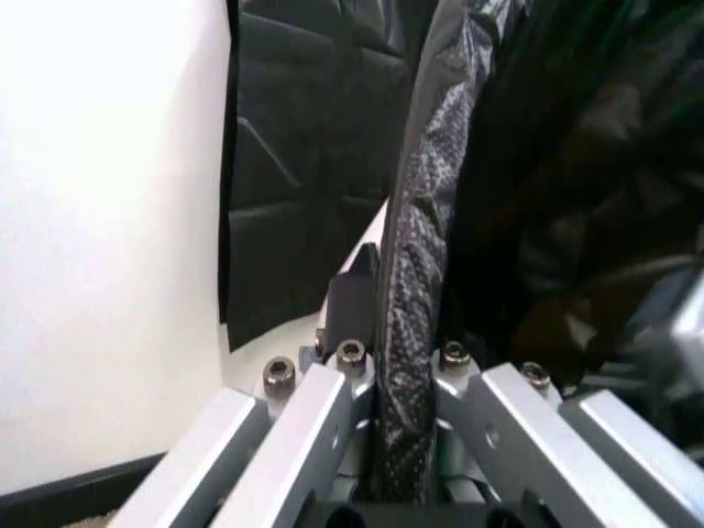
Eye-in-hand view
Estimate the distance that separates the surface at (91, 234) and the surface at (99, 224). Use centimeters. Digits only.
1.0
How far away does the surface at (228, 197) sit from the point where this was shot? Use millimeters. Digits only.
325
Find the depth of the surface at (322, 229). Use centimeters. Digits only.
39.2
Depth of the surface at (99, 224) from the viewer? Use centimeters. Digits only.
31.5
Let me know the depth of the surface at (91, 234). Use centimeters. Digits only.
31.5
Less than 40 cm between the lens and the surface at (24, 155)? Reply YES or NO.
YES
